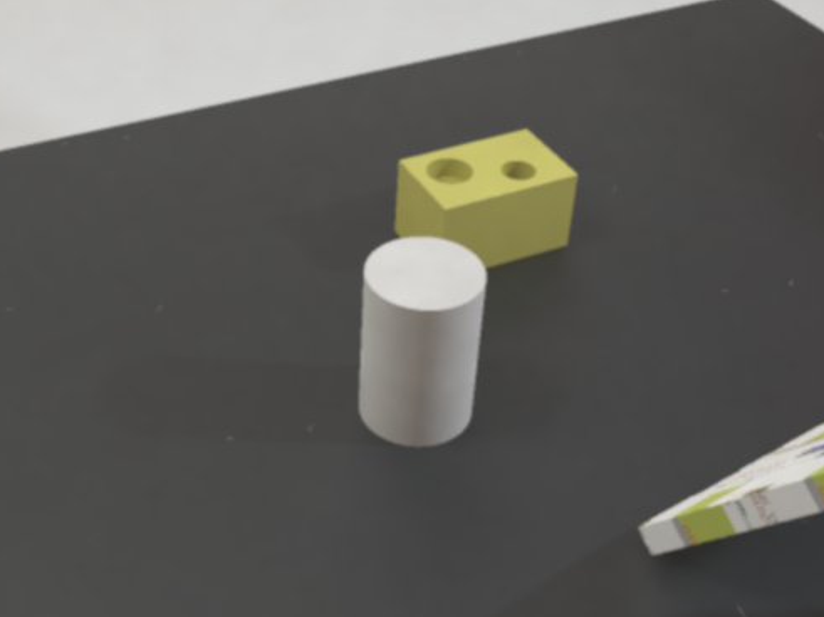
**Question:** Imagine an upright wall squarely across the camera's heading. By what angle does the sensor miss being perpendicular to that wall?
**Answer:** 51°

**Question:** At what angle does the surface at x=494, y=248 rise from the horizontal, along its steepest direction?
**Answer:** 90°

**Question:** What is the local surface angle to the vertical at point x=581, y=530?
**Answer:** 90°

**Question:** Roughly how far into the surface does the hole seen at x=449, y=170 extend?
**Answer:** 0.011 meters

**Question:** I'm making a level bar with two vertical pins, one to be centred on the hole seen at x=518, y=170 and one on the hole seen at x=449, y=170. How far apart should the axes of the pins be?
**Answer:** 0.035 meters

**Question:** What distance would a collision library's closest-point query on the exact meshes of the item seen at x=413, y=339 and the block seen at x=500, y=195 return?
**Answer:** 0.070 meters

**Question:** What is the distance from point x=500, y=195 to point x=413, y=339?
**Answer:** 0.142 meters

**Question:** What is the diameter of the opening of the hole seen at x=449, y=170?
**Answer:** 0.024 meters

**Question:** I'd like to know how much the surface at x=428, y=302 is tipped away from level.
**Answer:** 3°

